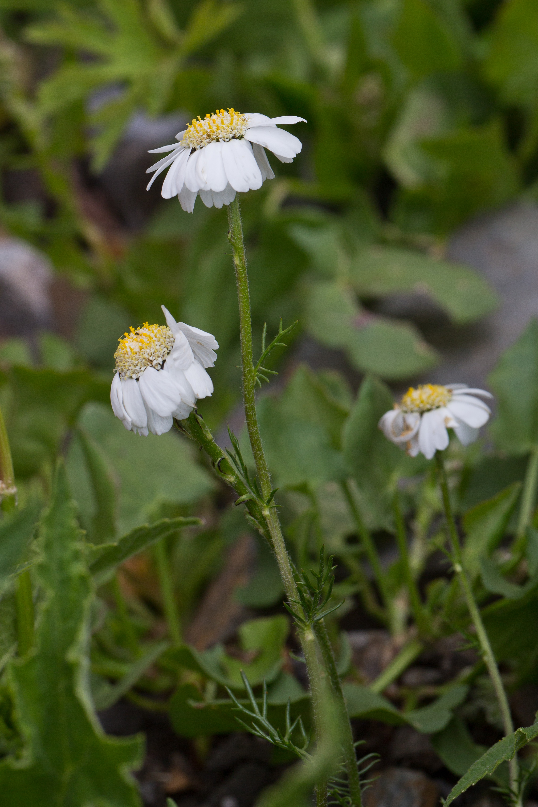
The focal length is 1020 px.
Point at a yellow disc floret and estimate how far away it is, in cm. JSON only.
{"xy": [215, 128], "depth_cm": 16.2}
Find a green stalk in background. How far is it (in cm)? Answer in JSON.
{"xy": [168, 591], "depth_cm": 25.1}
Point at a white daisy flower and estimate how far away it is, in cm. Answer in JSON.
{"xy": [223, 156], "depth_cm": 15.8}
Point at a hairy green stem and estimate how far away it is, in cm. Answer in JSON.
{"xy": [479, 623], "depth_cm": 19.4}
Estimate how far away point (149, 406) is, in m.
0.16
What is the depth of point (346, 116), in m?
0.38
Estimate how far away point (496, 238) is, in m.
0.37
